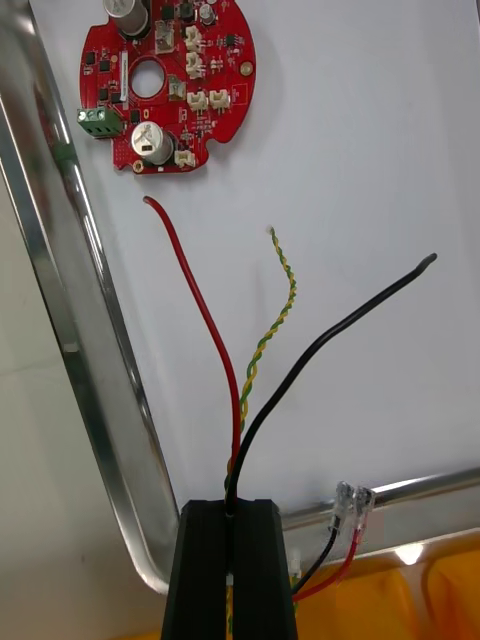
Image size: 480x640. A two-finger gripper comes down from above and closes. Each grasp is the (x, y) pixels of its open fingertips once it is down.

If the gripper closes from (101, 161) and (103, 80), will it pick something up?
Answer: Yes

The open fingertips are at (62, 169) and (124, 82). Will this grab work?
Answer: No

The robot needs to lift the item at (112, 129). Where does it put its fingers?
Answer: [[99, 86], [106, 157]]

